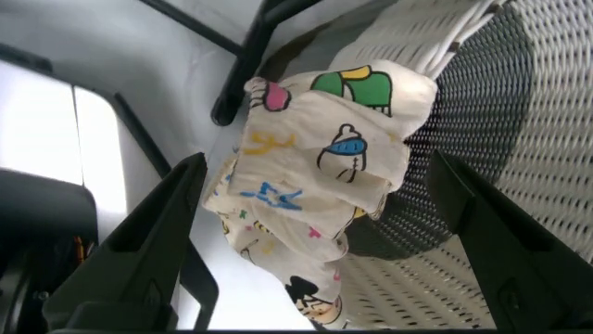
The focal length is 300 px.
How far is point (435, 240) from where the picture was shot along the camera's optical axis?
416 millimetres

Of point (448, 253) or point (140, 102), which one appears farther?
point (140, 102)

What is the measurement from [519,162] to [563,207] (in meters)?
0.095

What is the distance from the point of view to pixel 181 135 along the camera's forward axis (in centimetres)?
55.5

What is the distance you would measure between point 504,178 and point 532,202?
0.193 feet

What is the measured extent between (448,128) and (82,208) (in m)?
0.584

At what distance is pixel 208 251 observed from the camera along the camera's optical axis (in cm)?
63.4

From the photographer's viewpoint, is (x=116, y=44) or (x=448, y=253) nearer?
(x=448, y=253)

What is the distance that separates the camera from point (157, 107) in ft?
1.726

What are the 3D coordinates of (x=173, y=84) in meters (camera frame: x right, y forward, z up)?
(-0.211, 0.526, 0.144)

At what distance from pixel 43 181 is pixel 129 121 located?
3.68 inches

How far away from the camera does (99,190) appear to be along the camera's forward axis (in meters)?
0.295

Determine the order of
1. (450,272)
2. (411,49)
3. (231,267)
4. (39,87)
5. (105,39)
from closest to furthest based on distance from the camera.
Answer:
(411,49)
(39,87)
(450,272)
(105,39)
(231,267)

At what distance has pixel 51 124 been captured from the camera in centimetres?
26.6

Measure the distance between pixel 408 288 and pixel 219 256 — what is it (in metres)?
0.433

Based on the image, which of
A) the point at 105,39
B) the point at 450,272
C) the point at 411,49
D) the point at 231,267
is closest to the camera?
the point at 411,49

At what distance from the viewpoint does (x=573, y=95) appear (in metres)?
0.430

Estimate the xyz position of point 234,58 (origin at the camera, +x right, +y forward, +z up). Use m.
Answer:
(-0.109, 0.552, 0.198)

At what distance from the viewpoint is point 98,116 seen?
28.0cm

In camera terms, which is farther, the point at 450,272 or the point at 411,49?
the point at 450,272

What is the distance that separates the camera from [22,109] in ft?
0.835

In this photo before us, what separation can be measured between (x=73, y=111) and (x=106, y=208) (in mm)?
97

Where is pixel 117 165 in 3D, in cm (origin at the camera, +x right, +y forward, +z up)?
(-17.4, 29.5, 0.1)
